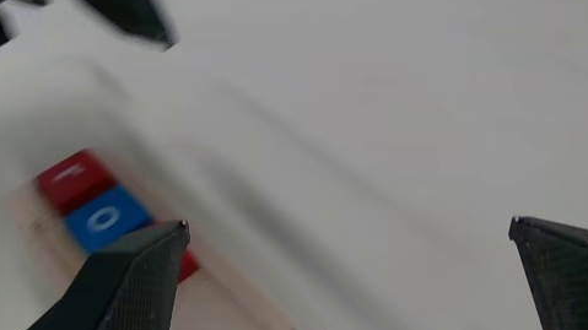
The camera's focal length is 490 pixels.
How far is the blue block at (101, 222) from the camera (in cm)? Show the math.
Physical size ≈ 3.0 cm
Opposite edges: (75, 238), (136, 202)
Size in the image = √((136 − 75)² + (238 − 202)²) = 71 px
Depth = focal length × physical size / size in the image = 490 × 3.0 / 71 = 20.7 cm
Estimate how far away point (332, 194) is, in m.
0.241
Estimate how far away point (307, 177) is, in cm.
25.1
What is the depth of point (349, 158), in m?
0.257
